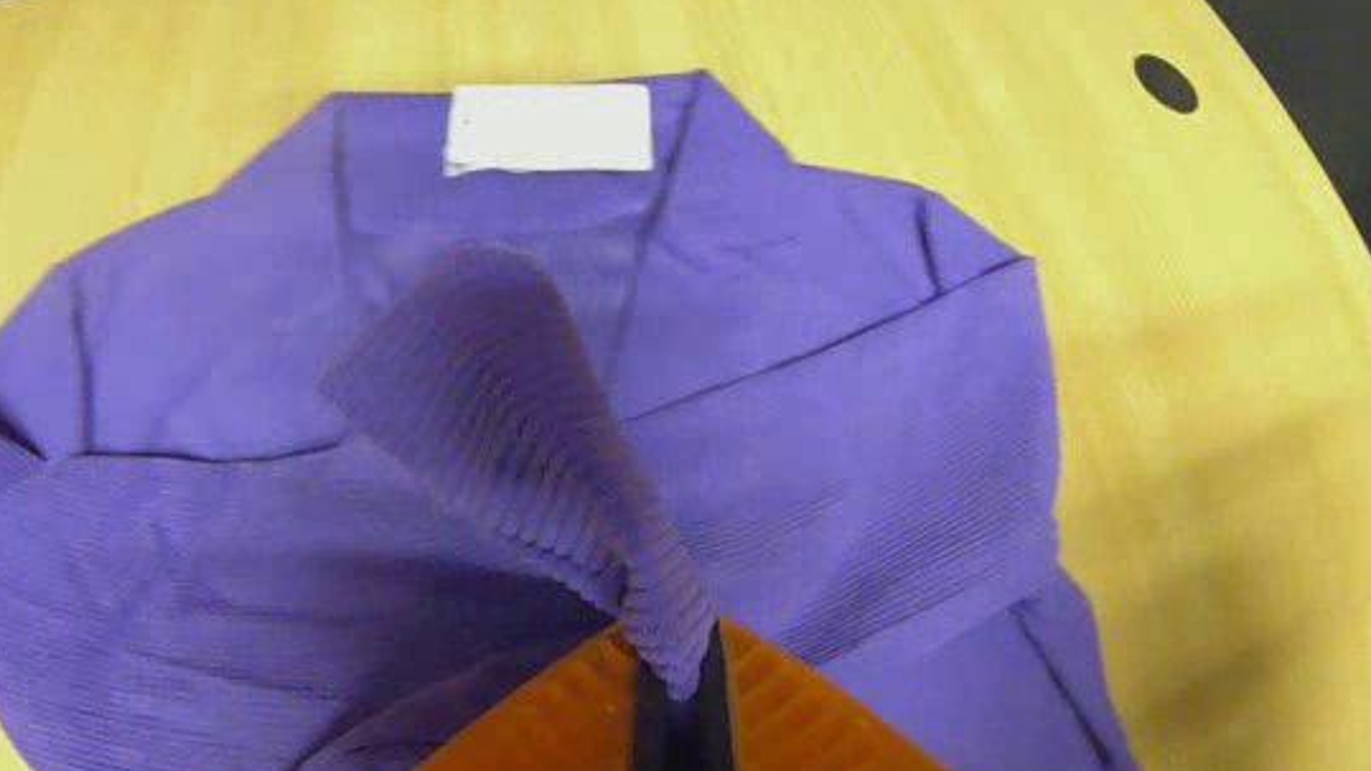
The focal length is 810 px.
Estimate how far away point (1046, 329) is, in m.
0.33
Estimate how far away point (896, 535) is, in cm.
27.5
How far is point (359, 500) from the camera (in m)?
0.26
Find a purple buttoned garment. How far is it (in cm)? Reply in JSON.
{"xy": [265, 571], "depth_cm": 23.6}
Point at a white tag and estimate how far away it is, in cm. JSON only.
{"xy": [527, 125], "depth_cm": 35.9}
